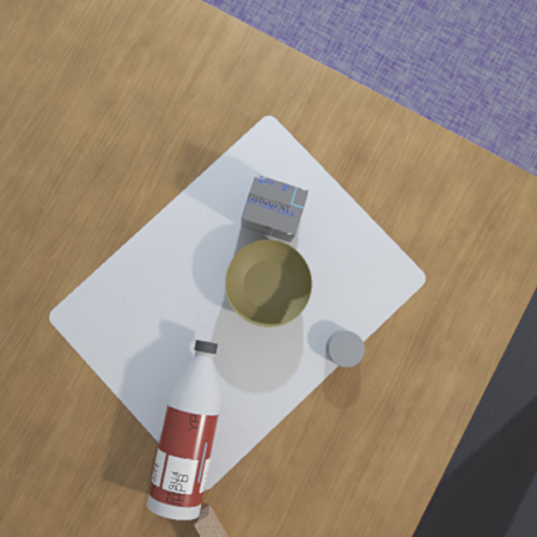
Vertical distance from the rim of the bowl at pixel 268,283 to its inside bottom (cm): 3.4
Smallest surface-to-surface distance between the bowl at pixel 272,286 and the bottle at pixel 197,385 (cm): 4.6
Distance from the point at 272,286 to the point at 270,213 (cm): 11.6
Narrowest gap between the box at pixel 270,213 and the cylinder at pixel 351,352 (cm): 13.8
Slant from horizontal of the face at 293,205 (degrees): 0
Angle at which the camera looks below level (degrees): 85
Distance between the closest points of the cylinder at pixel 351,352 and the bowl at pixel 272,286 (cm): 5.4
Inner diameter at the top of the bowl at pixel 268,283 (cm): 11.3
